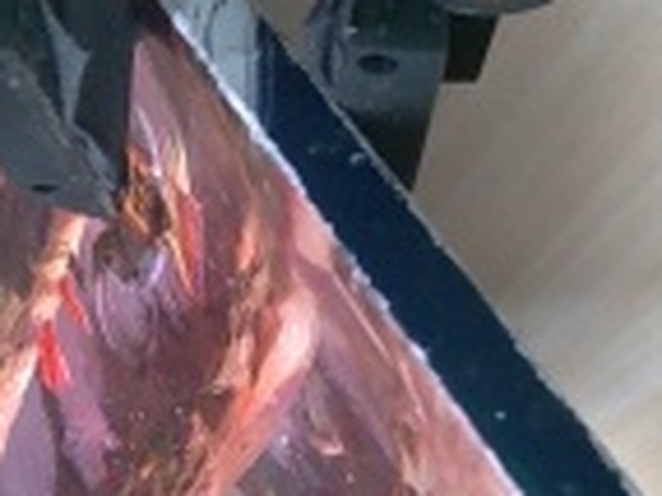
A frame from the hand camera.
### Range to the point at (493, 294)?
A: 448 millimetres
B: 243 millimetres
B

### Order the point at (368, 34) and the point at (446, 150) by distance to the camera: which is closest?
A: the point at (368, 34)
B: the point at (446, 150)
A

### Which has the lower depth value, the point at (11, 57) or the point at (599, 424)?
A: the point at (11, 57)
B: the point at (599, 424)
A

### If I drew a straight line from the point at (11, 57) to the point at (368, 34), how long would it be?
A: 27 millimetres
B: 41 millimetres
A

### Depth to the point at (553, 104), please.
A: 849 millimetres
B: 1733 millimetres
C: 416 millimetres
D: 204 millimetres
D

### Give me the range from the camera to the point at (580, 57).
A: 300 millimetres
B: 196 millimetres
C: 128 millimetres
B

